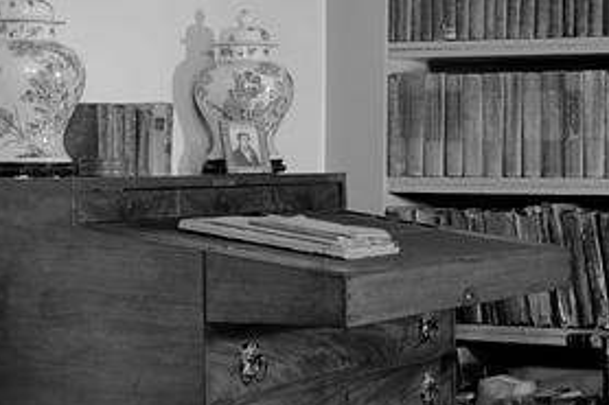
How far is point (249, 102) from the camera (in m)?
3.941
